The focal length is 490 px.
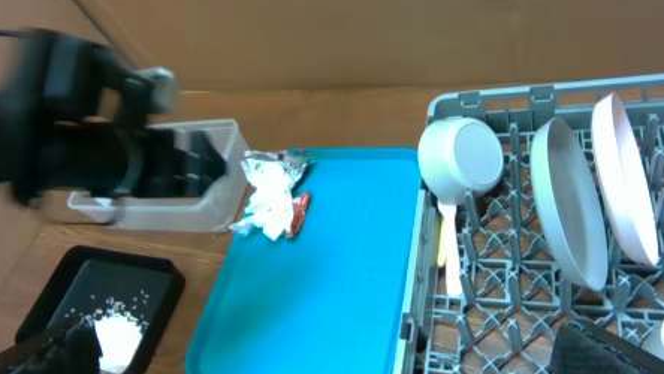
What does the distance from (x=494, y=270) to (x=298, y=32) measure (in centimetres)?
52.6

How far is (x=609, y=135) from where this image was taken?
0.464 metres

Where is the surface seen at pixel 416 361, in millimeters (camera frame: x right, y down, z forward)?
(100, 206, 584)

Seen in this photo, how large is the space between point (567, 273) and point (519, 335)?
4.36 inches

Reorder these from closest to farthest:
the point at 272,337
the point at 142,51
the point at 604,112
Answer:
the point at 604,112
the point at 272,337
the point at 142,51

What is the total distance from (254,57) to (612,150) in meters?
0.688

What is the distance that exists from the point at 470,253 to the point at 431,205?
77 mm

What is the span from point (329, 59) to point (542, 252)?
1.638 feet

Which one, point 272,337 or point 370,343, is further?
point 272,337

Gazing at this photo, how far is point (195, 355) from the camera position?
711 millimetres

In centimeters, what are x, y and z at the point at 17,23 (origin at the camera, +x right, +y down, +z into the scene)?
(-63.2, -32.9, 94.2)

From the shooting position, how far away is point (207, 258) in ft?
2.674

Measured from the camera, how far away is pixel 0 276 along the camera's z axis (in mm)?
962

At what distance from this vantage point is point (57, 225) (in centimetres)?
101.1

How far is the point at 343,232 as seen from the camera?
74.6cm

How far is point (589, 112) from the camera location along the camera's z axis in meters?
0.646

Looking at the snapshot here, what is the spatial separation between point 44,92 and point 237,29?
23.61 inches

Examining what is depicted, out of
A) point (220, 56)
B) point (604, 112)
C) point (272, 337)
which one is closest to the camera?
point (604, 112)

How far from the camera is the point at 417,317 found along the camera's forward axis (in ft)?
1.881

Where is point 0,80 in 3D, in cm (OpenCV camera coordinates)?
(-64.7, -20.9, 92.1)

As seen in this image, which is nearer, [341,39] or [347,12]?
[347,12]

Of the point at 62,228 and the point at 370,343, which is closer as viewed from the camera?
the point at 370,343

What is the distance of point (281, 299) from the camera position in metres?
0.716
